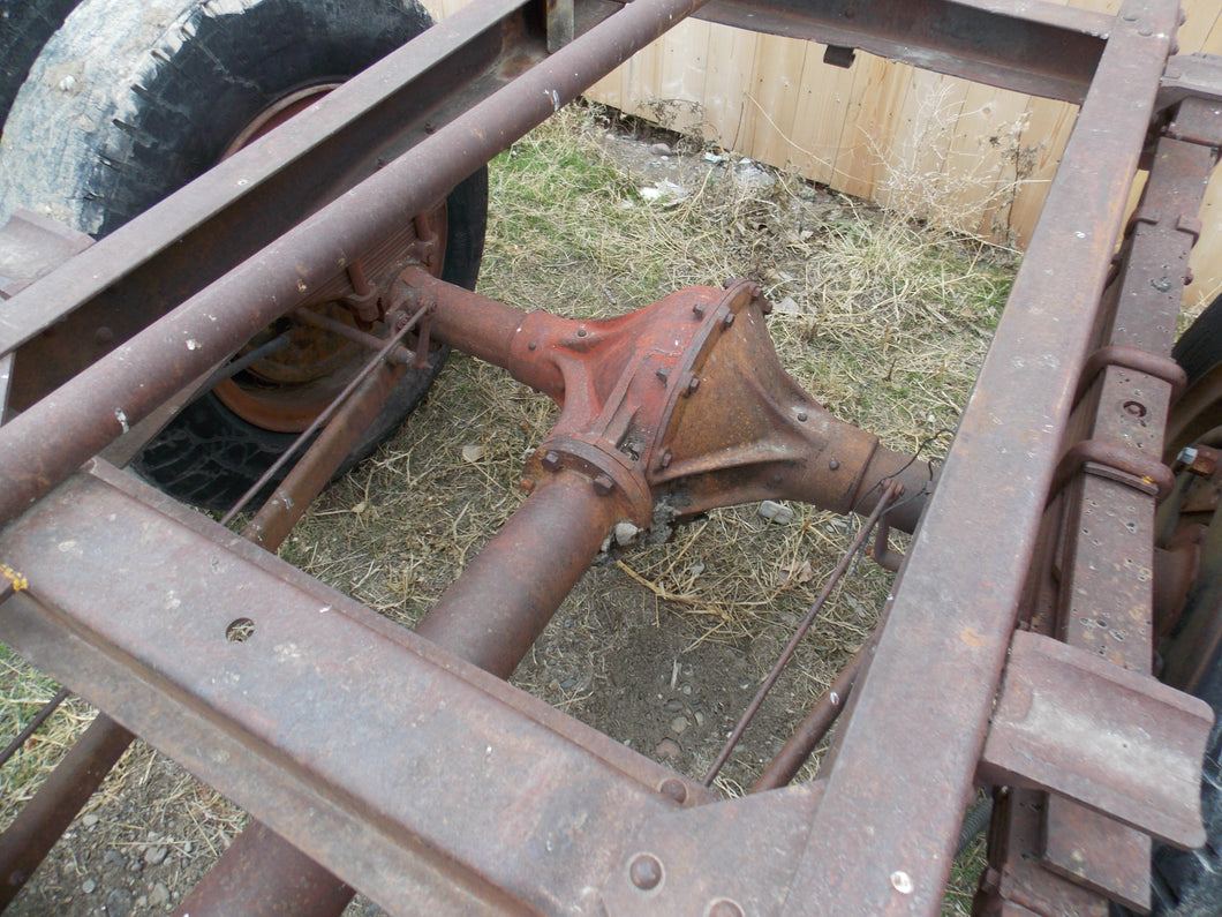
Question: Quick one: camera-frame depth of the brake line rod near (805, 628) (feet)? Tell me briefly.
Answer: Roughly 3.7 ft.

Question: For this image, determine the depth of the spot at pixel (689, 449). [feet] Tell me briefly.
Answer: Looks like 4.9 ft.

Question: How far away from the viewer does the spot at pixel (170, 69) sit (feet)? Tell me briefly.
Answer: It's roughly 4.6 ft from the lens.

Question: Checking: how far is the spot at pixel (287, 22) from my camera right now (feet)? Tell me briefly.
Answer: Looks like 5.0 ft.

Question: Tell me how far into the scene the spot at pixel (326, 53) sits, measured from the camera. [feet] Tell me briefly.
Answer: Its depth is about 5.3 ft.

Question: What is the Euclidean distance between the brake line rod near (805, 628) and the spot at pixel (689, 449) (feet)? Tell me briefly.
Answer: My estimate is 1.4 ft.

